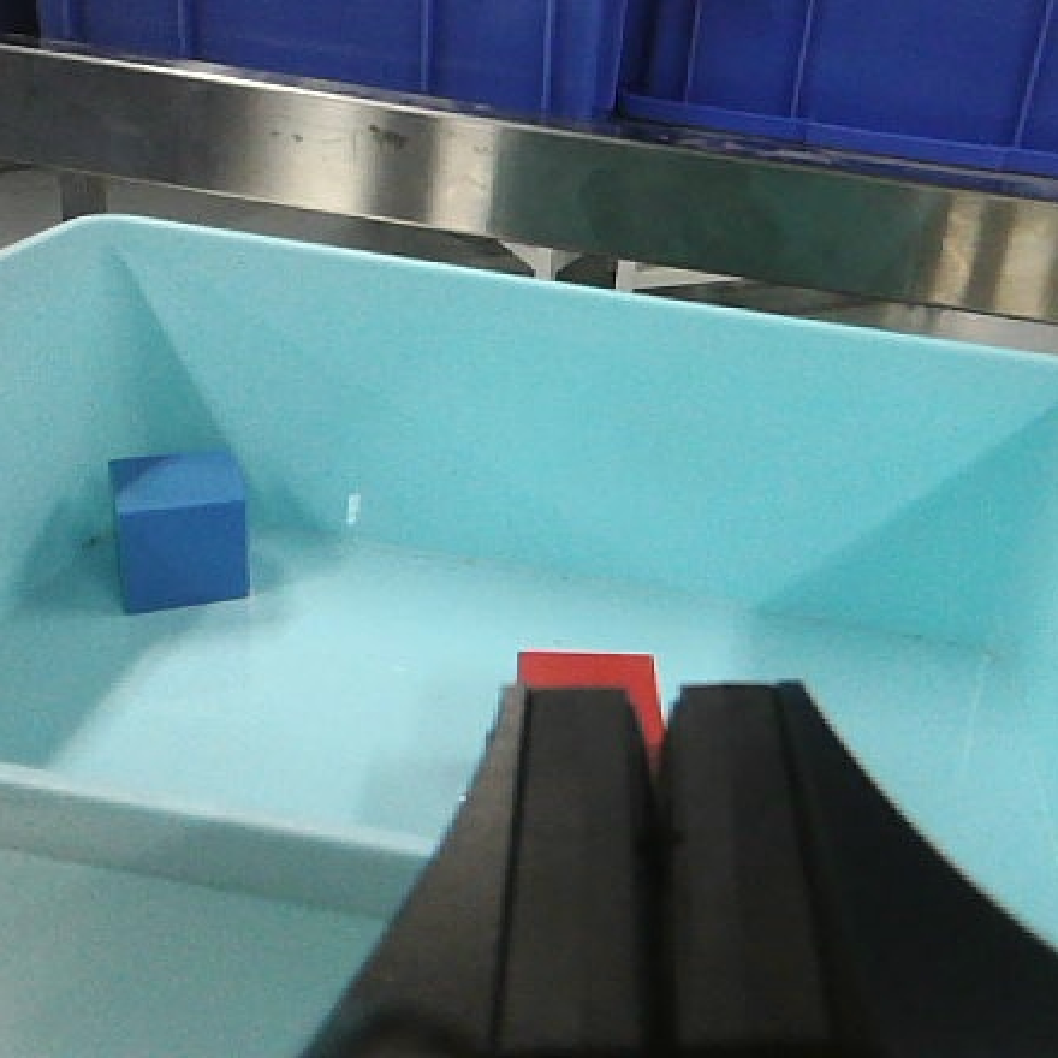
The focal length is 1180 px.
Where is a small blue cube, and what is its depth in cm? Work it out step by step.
Position in the image: (181, 527)
Edge pixels: (174, 456), (189, 605)
Apparent size = sqrt((189 - 174)^2 + (605 - 456)^2) = 150 px
Physical size ≈ 4.5 cm
Depth = focal length * physical size / apparent size = 1180 * 4.5 / 150 = 35.4 cm
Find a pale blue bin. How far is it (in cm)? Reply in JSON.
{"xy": [950, 535], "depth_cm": 37.2}
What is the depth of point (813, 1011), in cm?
7.3
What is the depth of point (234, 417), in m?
0.386
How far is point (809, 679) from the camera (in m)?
0.360
